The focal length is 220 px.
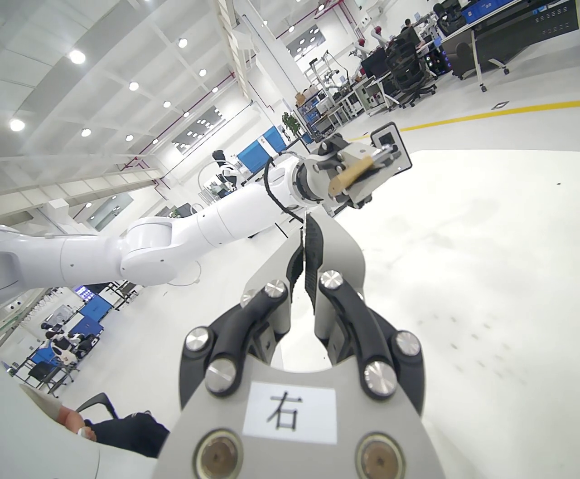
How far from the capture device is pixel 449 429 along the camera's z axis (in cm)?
18.2

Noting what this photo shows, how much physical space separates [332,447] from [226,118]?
733.9cm

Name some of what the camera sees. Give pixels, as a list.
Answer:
- padlock [351,174]

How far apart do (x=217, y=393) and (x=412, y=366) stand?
63 mm

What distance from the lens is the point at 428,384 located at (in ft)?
0.725

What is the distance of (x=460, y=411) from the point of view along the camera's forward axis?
7.37 inches

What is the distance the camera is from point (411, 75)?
3.783 metres

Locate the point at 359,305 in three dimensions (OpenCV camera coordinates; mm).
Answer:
(25, 31, 85)

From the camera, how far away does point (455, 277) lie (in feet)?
0.951

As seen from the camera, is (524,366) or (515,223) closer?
(524,366)

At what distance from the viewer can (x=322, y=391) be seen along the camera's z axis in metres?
0.063

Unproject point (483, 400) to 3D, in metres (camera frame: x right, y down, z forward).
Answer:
(0.172, 0.161, 0.182)

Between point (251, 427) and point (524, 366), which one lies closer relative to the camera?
point (251, 427)

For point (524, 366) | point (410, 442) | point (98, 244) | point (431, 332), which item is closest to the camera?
point (410, 442)

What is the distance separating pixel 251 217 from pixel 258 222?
0.018 m

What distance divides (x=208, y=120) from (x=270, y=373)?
7381 millimetres

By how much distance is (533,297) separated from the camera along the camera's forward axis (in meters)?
0.214

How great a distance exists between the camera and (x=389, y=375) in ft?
0.210
